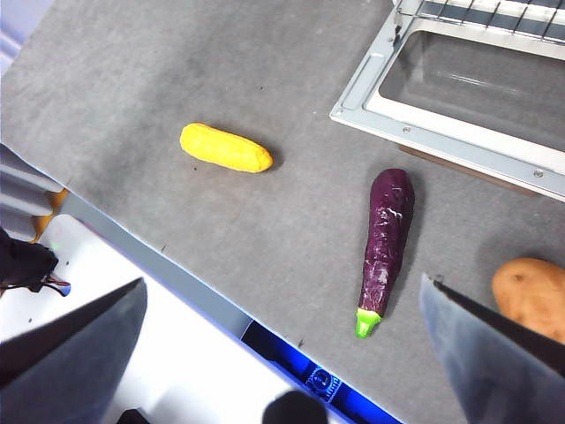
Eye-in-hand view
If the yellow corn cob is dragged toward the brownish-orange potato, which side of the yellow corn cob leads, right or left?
right
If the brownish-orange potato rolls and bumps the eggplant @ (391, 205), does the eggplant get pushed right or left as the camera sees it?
left
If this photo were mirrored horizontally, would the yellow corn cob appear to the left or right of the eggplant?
right
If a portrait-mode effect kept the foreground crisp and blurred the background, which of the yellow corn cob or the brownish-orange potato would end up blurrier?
the yellow corn cob
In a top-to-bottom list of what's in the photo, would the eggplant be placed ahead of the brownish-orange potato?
yes
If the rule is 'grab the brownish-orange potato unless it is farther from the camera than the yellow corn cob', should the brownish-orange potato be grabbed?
yes
